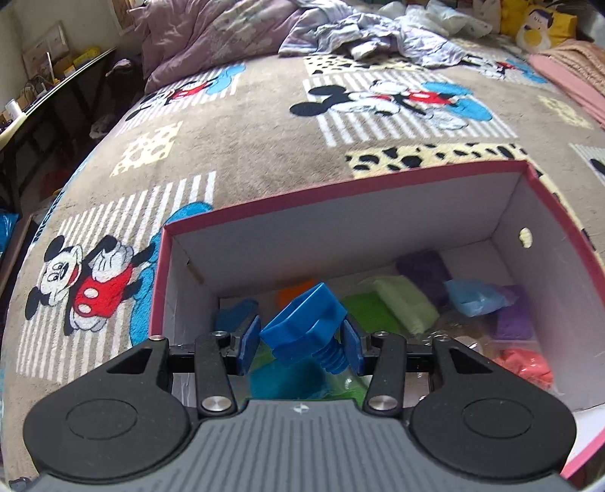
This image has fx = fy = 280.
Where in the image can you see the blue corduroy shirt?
I can't spot any blue corduroy shirt.
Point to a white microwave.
I don't see a white microwave.
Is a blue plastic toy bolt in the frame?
yes
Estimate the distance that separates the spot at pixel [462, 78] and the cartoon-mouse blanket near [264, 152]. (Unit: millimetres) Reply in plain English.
The real-world distance between the spot at pixel [462, 78] and the cartoon-mouse blanket near [264, 152] is approximately 543 mm.
